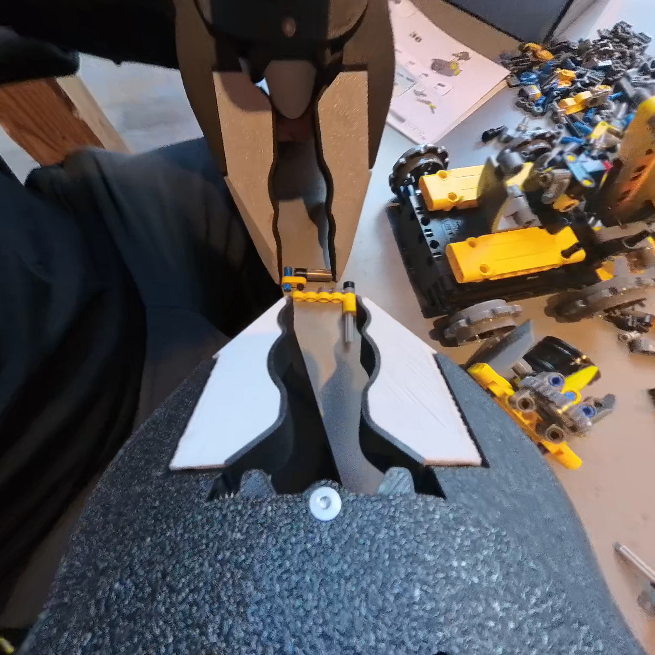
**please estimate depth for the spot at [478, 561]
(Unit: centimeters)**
It's about 4.5 cm away.

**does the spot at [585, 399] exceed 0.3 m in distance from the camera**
no

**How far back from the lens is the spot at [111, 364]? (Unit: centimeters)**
Close to 20.6 cm.

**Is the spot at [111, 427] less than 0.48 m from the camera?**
yes

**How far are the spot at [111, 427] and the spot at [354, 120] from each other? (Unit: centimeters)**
26.4 cm or so.

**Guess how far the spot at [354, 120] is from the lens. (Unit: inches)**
It's roughly 5.3 in from the lens.

